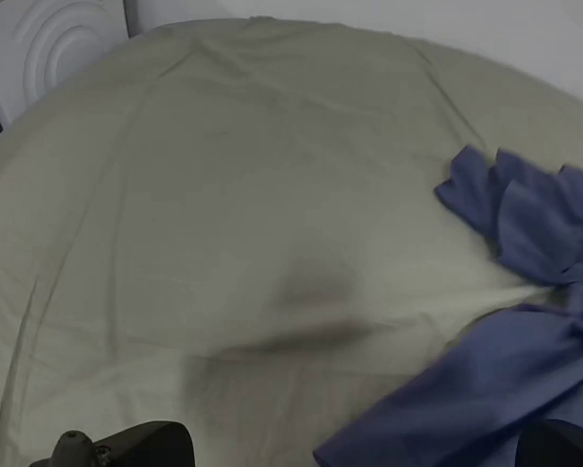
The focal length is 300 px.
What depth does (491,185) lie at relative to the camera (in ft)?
0.685

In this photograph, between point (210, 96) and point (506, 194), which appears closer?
point (506, 194)

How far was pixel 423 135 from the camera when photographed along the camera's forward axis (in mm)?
255

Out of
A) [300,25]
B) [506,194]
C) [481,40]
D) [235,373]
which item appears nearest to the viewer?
[235,373]

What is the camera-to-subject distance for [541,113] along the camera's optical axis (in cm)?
35.7

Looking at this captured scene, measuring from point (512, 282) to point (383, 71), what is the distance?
0.322 meters

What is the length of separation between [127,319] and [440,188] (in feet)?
0.717

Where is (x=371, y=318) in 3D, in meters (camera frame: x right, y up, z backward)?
(0.039, -0.042, -0.143)

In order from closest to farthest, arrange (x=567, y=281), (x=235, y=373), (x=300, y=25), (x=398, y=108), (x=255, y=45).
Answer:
(x=235, y=373), (x=567, y=281), (x=398, y=108), (x=255, y=45), (x=300, y=25)

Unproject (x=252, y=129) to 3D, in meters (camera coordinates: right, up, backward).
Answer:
(-0.035, 0.088, -0.251)

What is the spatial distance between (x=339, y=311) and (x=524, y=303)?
118 mm

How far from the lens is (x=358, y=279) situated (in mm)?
158

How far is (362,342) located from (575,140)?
0.481 meters

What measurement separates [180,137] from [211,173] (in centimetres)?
6.3

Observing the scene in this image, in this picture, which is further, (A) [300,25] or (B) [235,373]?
(A) [300,25]

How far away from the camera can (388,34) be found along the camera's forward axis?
53.0cm

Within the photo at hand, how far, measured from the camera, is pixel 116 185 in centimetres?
21.5

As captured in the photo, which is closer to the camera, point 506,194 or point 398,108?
point 506,194

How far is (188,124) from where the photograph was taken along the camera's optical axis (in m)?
0.261

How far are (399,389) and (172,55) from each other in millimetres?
497

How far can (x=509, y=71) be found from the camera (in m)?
0.506

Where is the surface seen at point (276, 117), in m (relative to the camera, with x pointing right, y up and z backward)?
(-0.016, 0.103, -0.263)

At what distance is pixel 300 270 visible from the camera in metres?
0.163
